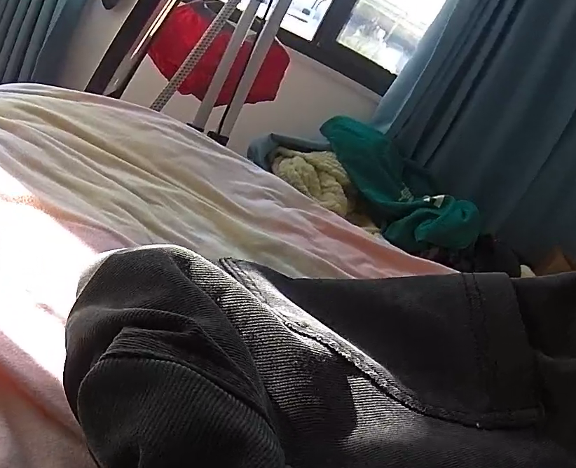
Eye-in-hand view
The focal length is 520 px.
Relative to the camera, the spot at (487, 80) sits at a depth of 174.9 centimeters.
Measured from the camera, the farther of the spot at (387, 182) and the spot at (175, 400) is the spot at (387, 182).
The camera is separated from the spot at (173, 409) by 11.8 centimeters.
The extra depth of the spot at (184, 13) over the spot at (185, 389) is 116.8 centimeters.
